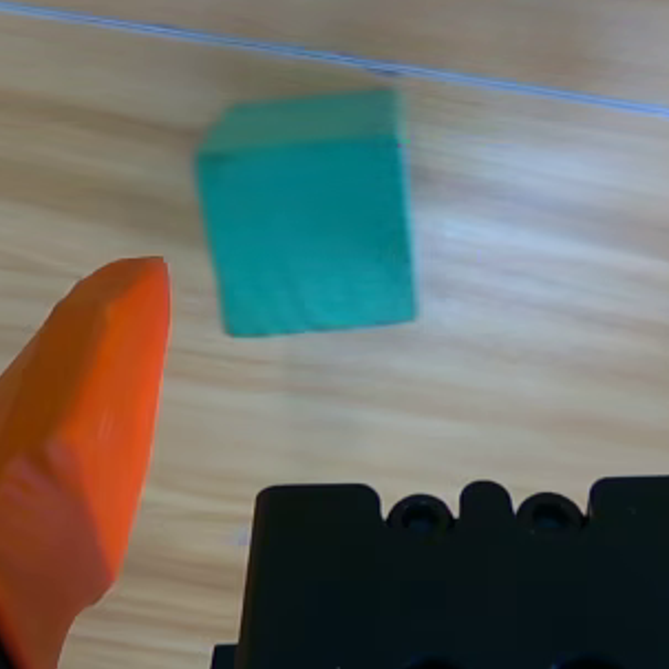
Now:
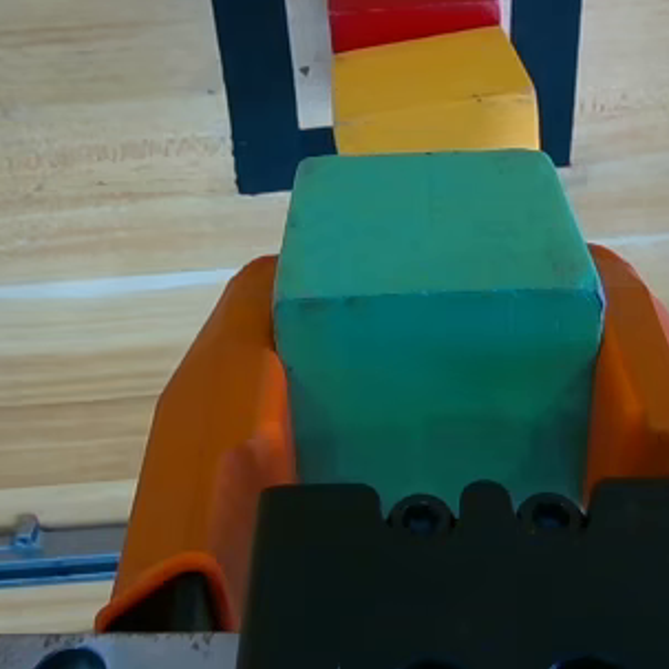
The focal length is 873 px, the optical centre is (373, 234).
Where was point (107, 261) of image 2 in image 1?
out of view
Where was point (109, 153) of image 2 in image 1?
out of view
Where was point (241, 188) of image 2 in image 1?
out of view
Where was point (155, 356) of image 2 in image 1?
out of view
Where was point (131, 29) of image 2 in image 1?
out of view
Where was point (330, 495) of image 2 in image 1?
on the gripper
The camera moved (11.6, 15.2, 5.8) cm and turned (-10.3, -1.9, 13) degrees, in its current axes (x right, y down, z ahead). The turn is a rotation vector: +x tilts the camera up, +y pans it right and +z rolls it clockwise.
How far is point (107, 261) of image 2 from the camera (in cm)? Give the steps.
In image 1: out of view, so can't triangulate
Depth ~ 27.7 cm
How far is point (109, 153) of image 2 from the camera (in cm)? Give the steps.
In image 1: out of view, so can't triangulate
Depth ~ 25.8 cm
